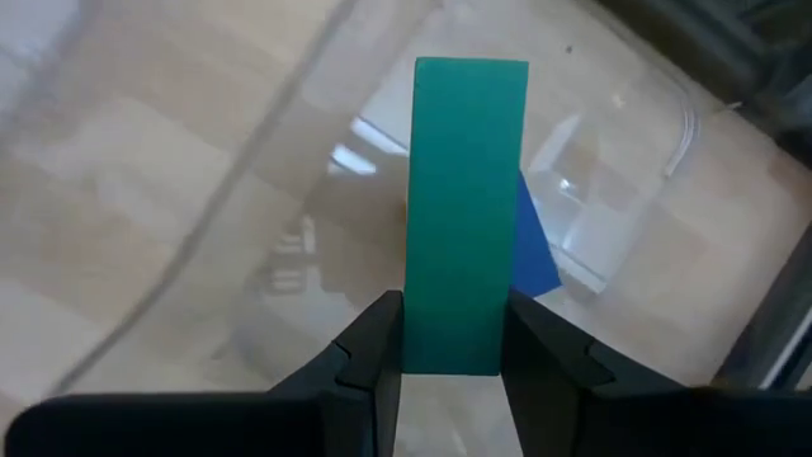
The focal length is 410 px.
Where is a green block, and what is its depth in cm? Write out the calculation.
Position in the image: (470, 89)
Endpoints: (452, 374), (472, 58)
Span in the image = √((472 − 452)² + (374 − 58)²) = 317 px
Physical span ≈ 7.2 cm
Distance = focal length × physical span ÷ span in the image = 410 × 7.2 ÷ 317 = 9.3 cm
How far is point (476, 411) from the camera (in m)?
0.209
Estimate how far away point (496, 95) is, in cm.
9.0
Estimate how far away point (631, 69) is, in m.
0.204
